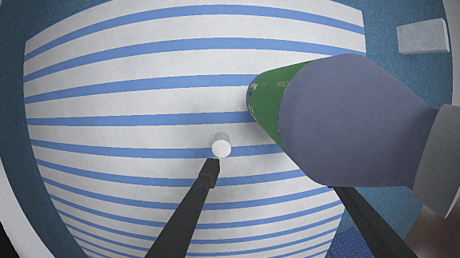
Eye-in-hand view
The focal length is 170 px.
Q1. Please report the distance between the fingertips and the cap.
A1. Roughly 0.062 meters

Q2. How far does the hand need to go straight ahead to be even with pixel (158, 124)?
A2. Roughly 0.057 meters

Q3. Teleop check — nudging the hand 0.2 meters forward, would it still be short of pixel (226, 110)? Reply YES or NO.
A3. NO

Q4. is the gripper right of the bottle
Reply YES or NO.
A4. NO

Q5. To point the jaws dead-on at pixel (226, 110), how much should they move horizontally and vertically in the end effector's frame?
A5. 0.043 meters to the left / 0.027 meters up

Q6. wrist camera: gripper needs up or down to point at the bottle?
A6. Up

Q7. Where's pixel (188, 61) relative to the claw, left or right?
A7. Left

